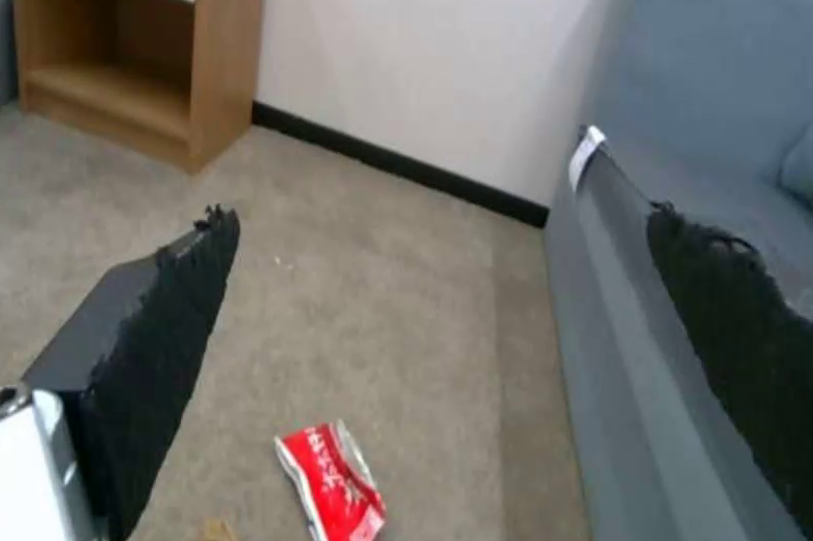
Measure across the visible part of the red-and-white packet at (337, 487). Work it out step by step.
Actual span ≈ 8.5 cm
Edge pixels: (302, 503), (370, 474)
Span in the image = √((370 − 302)² + (503 − 474)²) = 74 px
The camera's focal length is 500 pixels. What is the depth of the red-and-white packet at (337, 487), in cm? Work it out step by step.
Distance from the camera = focal length × actual span / span in the image = 500 × 8.5 / 74 = 57.4 cm
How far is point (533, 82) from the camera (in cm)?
126.2
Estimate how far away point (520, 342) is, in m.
0.962
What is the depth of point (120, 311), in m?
0.083
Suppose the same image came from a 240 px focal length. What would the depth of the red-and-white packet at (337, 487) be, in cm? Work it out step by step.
Distance from the camera = focal length × actual span / span in the image = 240 × 8.5 / 74 = 27.6 cm
